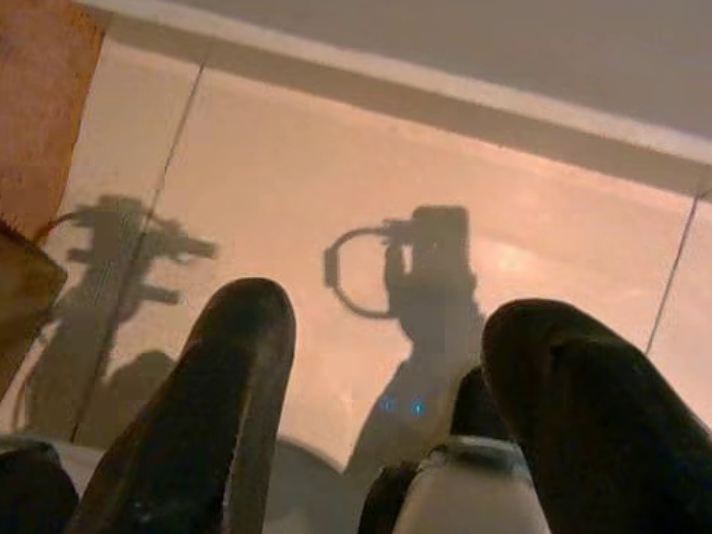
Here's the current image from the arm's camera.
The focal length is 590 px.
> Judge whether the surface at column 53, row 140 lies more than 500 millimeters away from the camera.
yes
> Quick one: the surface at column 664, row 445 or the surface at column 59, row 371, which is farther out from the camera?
Farther: the surface at column 59, row 371
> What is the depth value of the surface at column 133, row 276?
708 millimeters from the camera.
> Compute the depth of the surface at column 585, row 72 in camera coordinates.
Looks like 473 millimeters.
